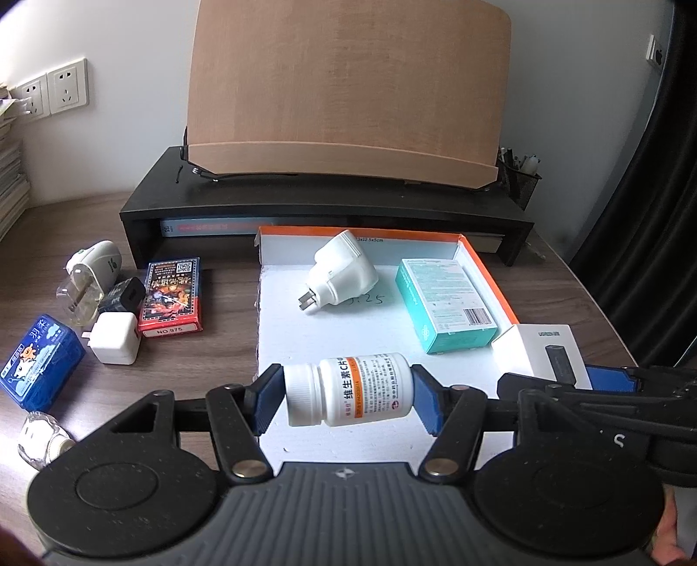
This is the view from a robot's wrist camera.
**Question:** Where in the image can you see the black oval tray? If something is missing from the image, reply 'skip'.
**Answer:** skip

**Question:** From this vantage point, how far off is point (290, 250)? In centimetres, please.
**Answer:** It's roughly 32.9 cm from the lens.

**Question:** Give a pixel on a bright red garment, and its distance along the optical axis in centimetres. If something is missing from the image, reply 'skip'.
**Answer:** skip

**Question:** Work out how far point (367, 207) is from point (114, 273). In centimetres, please.
**Answer:** Roughly 27.4 cm in a straight line.

**Question:** Judging by depth only, is point (258, 410) nearer to the viewer than the white pill bottle? Yes or no? If something is missing from the image, reply 'skip'.
**Answer:** yes

**Question:** Give a pixel on the tray, and its distance along the optical axis in centimetres. If something is missing from the image, reply 'skip'.
**Answer:** (283, 331), 28.2 cm

